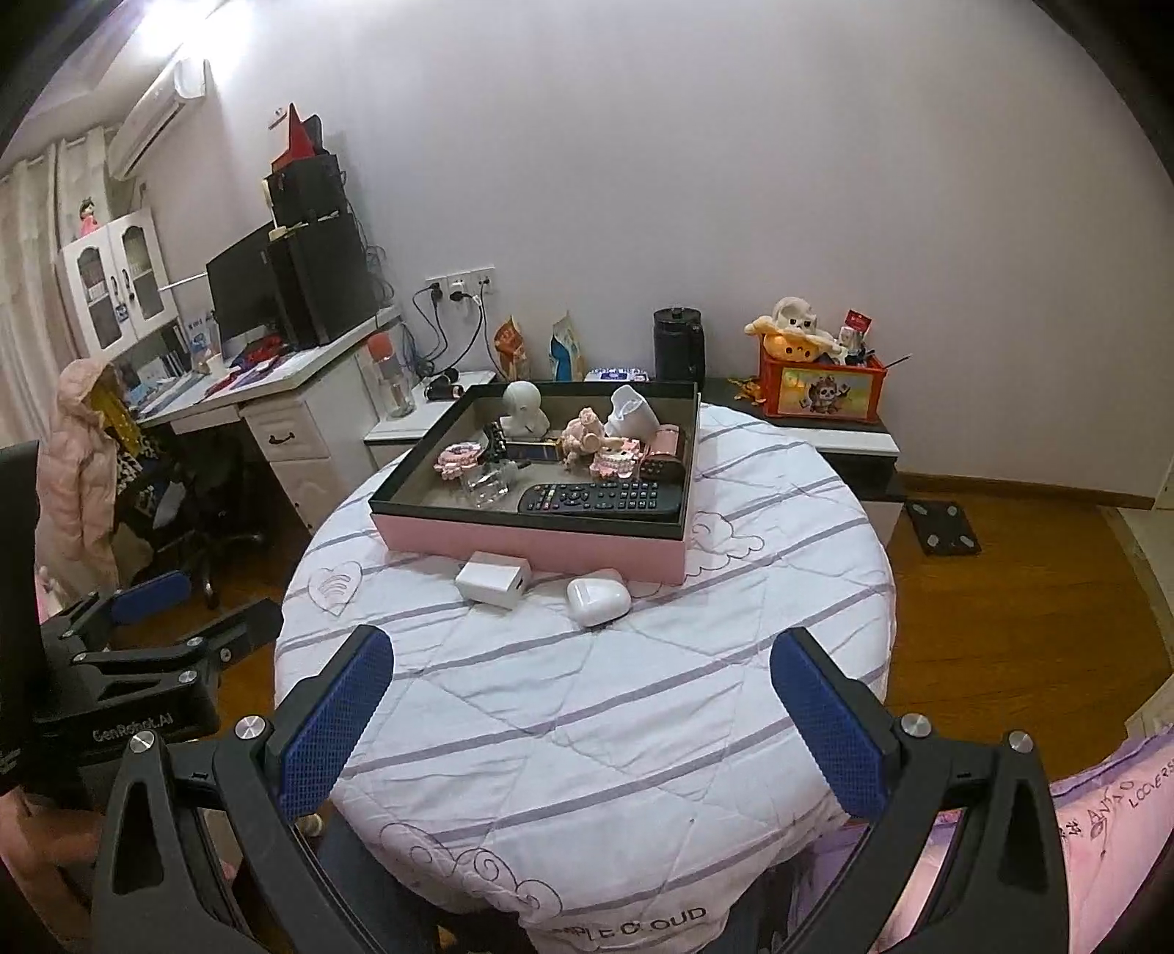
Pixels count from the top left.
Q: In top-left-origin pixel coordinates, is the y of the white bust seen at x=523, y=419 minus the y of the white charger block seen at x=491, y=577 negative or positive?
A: negative
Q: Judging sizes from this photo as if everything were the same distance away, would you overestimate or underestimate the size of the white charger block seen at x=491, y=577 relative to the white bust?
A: overestimate
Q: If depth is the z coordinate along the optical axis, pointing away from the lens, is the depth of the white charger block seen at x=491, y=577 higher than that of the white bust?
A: no
